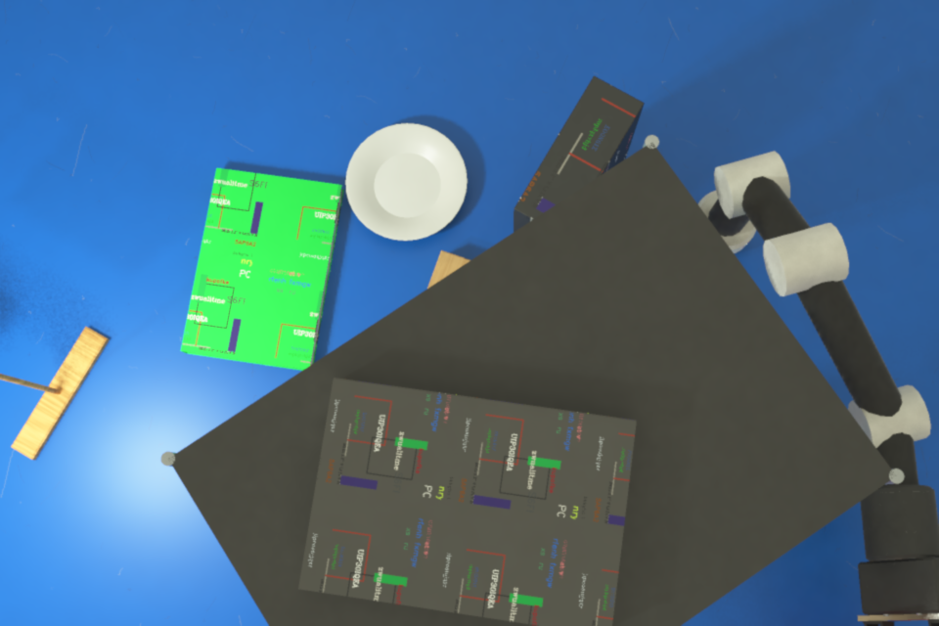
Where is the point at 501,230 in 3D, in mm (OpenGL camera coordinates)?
(37, 97, -1312)

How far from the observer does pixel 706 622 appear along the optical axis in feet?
4.023

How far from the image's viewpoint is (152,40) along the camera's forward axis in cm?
136.9

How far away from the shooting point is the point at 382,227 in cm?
130.2

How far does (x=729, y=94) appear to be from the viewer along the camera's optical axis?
133.2 centimetres

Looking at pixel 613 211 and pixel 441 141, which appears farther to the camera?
pixel 441 141

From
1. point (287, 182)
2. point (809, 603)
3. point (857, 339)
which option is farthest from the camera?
point (287, 182)

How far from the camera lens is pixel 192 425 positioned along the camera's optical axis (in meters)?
1.283

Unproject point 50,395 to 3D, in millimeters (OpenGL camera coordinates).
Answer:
(-482, -95, -1283)

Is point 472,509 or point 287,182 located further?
point 287,182

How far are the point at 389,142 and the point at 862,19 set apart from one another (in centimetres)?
58.8

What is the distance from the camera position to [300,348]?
1.275 m

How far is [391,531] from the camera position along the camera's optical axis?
0.718 metres

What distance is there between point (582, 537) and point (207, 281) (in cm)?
71.4

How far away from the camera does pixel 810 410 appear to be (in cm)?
74.4

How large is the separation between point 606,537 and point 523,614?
72 mm

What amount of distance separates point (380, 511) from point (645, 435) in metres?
0.182
